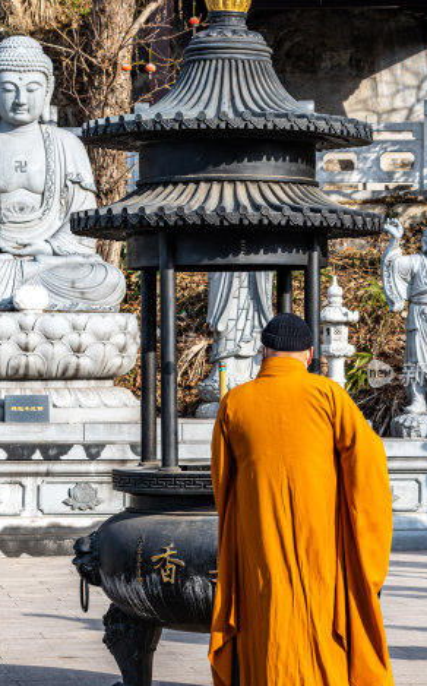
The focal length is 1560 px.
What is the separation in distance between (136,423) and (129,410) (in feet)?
0.64

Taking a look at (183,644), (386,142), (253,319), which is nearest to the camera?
(183,644)

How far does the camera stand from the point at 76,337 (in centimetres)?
1181

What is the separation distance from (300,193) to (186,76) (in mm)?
743

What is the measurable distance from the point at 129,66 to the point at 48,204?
13.3 ft

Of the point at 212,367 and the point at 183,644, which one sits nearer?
the point at 183,644

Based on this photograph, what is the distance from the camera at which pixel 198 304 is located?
17919 mm

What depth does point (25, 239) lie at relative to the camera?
41.4 feet

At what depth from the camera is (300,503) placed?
5052 millimetres

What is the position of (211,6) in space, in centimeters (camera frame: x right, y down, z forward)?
(-1, -145, 674)

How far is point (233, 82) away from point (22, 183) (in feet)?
20.8

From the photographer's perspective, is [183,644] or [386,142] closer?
[183,644]

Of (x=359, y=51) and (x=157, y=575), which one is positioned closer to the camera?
(x=157, y=575)

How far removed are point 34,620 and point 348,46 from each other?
630 inches

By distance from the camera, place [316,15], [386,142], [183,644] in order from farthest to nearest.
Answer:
1. [316,15]
2. [386,142]
3. [183,644]

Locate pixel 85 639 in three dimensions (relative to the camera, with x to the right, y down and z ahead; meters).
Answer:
(-0.63, 1.46, 7.67)

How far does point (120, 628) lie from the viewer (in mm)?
6087

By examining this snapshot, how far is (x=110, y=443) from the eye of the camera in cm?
1125

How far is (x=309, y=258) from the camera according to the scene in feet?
21.2

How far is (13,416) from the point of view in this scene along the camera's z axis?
11.6 m

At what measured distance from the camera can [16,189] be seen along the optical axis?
1268 centimetres

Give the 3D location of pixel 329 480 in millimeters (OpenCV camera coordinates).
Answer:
(381, 450, 5104)

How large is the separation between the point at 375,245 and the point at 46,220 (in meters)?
7.05
